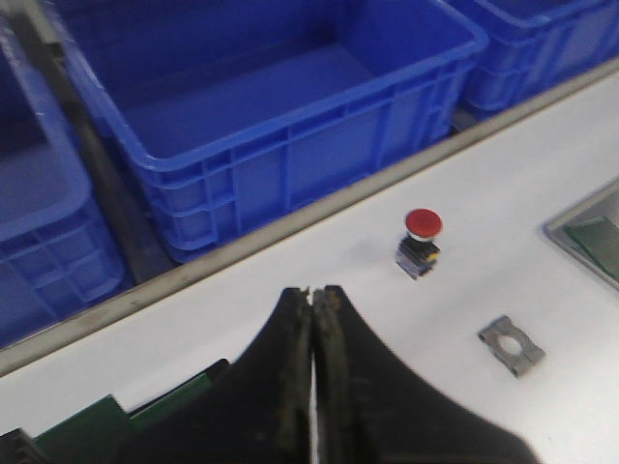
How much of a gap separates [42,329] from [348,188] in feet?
1.09

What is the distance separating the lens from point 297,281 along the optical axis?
0.51 m

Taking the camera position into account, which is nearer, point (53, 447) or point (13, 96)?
point (53, 447)

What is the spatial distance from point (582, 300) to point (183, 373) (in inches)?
16.36

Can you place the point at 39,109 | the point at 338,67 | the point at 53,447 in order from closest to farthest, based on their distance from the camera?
the point at 53,447
the point at 39,109
the point at 338,67

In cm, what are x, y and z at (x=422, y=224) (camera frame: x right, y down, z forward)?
(11.0, 1.2, 46.8)

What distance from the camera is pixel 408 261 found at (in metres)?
0.50

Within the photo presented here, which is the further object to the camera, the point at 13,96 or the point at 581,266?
the point at 13,96

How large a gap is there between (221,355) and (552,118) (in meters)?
0.59

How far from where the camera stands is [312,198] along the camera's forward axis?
0.53m

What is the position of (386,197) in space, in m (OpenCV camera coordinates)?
(0.096, -0.019, 0.597)

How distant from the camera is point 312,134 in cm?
44.5

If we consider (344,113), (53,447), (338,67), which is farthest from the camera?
(338,67)

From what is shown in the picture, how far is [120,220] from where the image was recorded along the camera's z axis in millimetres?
494

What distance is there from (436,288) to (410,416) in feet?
1.54

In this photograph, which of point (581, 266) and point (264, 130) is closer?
point (264, 130)

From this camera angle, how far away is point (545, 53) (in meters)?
0.63

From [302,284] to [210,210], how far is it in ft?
0.45

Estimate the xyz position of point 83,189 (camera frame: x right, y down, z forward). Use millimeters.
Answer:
(-167, -17, 353)

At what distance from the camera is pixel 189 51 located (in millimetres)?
666

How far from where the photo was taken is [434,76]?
1.666ft

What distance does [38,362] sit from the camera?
444 millimetres

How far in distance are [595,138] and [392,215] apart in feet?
1.14
